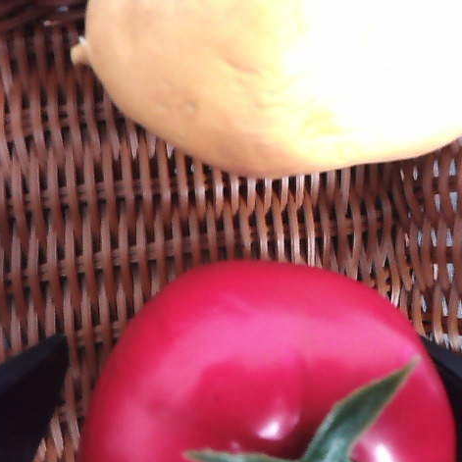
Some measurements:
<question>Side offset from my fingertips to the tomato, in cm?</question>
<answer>Lining my fingers up with the tomato takes a sideways move of 0.5 cm right.</answer>
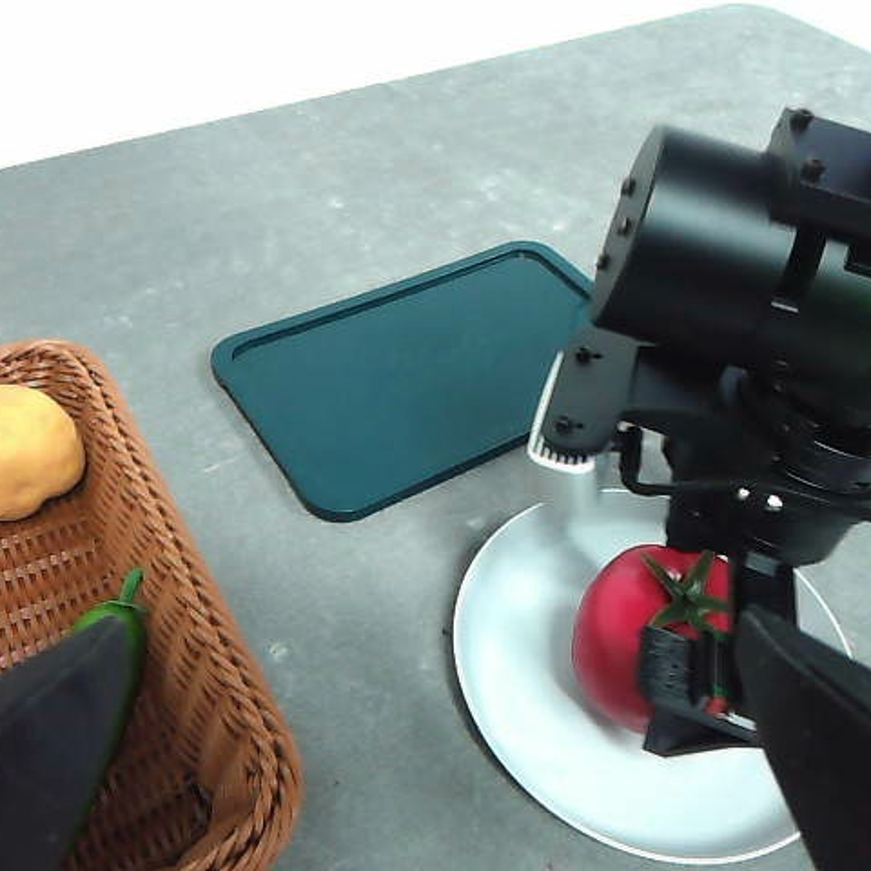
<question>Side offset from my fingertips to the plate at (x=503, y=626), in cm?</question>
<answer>Lining my fingers up with the plate at (x=503, y=626) takes a sideways move of 3.2 cm right.</answer>
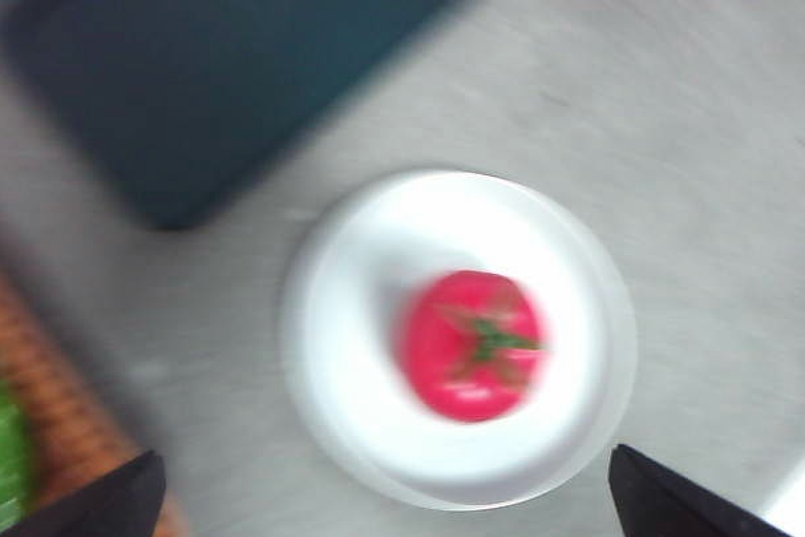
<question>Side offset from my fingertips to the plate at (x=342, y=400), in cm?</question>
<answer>Lining my fingers up with the plate takes a sideways move of 2.8 cm left.</answer>
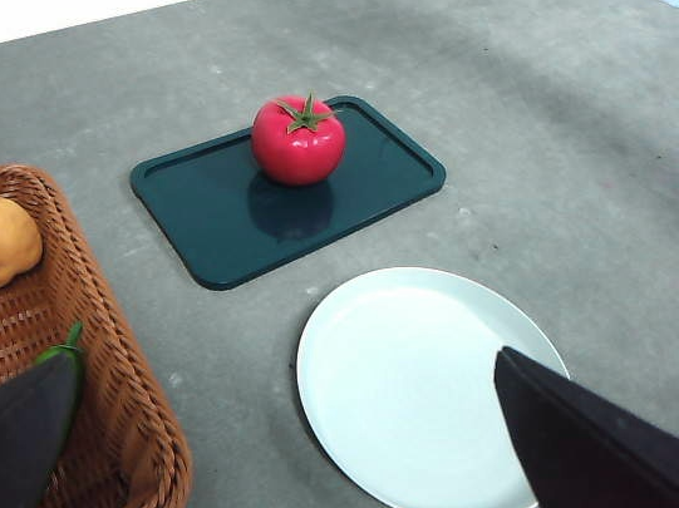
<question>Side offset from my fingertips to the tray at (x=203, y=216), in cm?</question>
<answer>Lining my fingers up with the tray takes a sideways move of 7.2 cm left.</answer>
